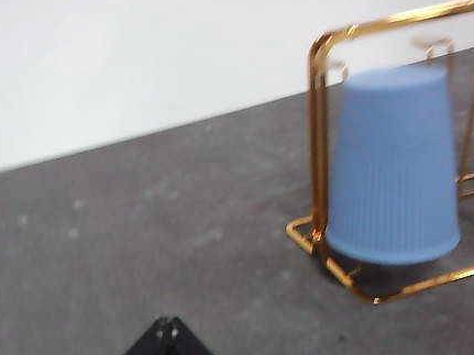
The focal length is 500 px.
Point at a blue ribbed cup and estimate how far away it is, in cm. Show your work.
Pixel: (393, 206)
Edge pixels: (383, 69), (394, 264)
Span in the image = √((394 − 383)² + (264 − 69)²) = 195 px
Real span ≈ 11.7 cm
Distance = focal length × real span ÷ span in the image = 500 × 11.7 ÷ 195 = 30.0 cm
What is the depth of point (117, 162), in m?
0.656
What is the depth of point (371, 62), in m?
0.820
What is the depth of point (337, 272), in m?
0.368
